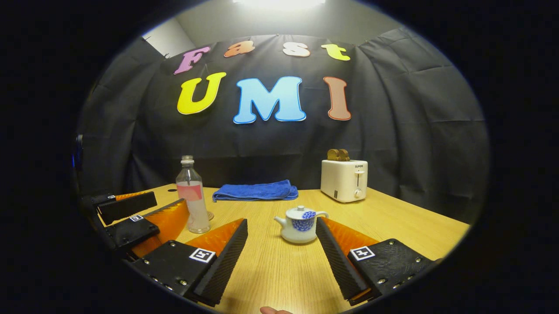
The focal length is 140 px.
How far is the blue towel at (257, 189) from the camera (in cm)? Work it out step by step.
True size ≈ 34.0 cm
Opposite edges: (215, 191), (297, 189)
Size in the image = √((297 − 215)² + (191 − 189)²) = 82 px
Distance = focal length × true size ÷ size in the image = 140 × 34.0 ÷ 82 = 58.0 cm
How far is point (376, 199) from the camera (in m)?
0.43
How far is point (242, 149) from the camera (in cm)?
65.3
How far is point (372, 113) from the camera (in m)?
0.63
